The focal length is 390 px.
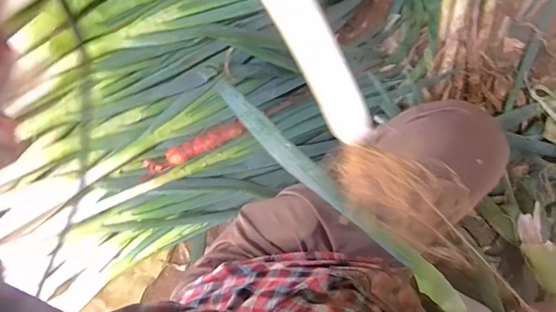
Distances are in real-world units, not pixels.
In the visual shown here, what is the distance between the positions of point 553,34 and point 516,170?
14.08 inches

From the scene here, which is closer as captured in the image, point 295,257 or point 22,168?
point 295,257

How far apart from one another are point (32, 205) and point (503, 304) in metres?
0.807

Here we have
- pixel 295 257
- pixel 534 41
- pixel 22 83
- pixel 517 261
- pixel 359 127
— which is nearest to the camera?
pixel 359 127

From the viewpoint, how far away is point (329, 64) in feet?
0.785

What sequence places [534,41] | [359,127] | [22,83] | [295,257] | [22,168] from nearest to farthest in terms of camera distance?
[359,127], [295,257], [22,83], [22,168], [534,41]

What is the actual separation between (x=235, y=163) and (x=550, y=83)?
2.327 ft

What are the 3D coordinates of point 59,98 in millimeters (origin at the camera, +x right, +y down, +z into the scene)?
(-353, -92, 676)

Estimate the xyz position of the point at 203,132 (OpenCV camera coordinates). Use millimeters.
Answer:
(-138, -42, 755)

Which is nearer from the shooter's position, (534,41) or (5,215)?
(5,215)

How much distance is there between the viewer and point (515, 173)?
2.418 ft

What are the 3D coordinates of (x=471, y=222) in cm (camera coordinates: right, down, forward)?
(32.7, 11.3, 62.0)

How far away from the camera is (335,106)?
0.259 metres

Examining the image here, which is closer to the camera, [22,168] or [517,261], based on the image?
[517,261]

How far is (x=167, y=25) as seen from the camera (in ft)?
2.233

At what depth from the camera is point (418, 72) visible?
0.791 metres

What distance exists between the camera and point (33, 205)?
0.743 m

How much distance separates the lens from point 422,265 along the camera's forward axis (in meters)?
0.352

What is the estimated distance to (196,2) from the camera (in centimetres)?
68.1

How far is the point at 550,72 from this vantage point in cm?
83.0

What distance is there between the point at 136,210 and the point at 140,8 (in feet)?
1.188

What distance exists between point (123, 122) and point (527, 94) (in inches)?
33.47

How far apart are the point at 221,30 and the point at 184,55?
8.0 cm
